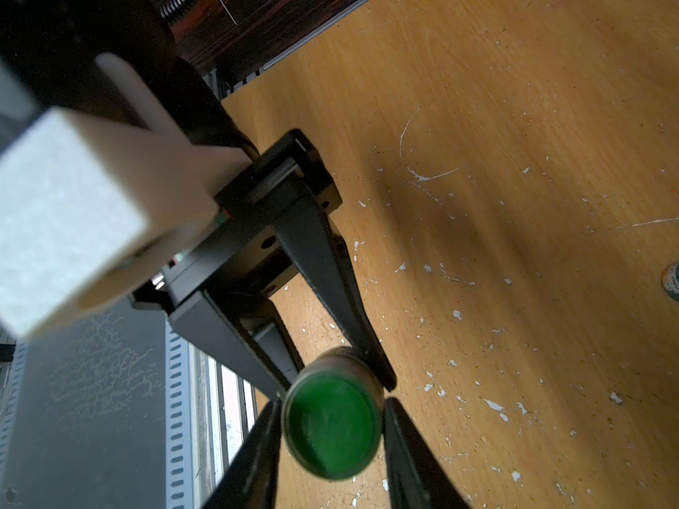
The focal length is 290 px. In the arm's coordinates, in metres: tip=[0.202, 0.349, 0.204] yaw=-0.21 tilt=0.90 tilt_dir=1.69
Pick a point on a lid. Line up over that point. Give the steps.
Lid: pixel (331, 427)
Going straight down, the gripper lands at: (326, 414)
Error right in the picture ≈ 0.005 m
Error up in the picture ≈ -0.003 m
Picture right, in the arm's axes = (cos(yaw), sin(yaw)) = (cos(-0.21), sin(-0.21)) = (0.978, -0.208)
Picture up, in the arm's axes = (-sin(yaw), cos(yaw)) = (0.208, 0.978)
Move = error right · picture right + error up · picture up = 0.005 · (0.978, -0.208) + (-0.003) · (0.208, 0.978) = (0.004, -0.004) m
Target = tip + move = (0.202, 0.349) + (0.004, -0.004) = (0.206, 0.345) m
Length of the move = √(0.004² + (-0.004)²) = 0.006 m
Lined up already (within 0.02 m)? 0.006 < 0.02, so yes
